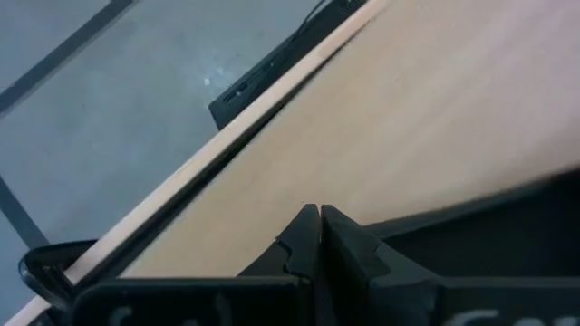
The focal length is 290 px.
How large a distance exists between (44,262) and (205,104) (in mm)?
965

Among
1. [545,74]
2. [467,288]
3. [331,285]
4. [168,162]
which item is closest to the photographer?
[467,288]

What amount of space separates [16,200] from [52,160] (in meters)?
0.209

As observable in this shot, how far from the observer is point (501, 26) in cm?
13.1

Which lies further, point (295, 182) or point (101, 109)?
point (101, 109)

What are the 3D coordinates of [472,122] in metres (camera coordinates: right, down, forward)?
(0.081, -0.019, 0.130)

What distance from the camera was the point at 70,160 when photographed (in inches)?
46.00

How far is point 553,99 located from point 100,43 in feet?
5.035

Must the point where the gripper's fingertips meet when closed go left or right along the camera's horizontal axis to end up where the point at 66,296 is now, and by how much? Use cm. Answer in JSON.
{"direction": "left", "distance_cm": 19.7}

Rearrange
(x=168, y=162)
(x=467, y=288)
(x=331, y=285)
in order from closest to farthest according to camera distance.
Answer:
(x=467, y=288)
(x=331, y=285)
(x=168, y=162)

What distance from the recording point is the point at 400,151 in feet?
0.427

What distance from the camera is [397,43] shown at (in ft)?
0.439

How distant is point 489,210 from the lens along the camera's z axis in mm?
130

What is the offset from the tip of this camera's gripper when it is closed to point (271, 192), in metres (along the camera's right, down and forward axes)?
(-0.020, -0.007, 0.025)

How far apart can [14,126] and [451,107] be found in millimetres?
1640

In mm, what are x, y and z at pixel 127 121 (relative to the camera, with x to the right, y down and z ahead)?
(-663, -178, 1171)

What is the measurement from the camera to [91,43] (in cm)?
124.1

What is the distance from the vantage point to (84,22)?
126.0 cm

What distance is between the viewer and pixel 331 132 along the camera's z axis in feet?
0.435

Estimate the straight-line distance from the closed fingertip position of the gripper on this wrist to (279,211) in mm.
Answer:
29

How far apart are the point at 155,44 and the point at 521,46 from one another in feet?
4.459

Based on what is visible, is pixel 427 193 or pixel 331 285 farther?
pixel 427 193

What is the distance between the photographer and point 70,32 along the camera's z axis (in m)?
1.256

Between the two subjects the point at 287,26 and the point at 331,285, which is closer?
the point at 331,285

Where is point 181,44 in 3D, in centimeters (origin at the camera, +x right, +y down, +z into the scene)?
(-45.8, -50.2, 120.8)

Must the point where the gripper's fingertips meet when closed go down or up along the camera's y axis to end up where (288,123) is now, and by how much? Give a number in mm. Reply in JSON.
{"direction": "up", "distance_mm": 38}

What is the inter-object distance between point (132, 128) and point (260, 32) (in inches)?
25.27
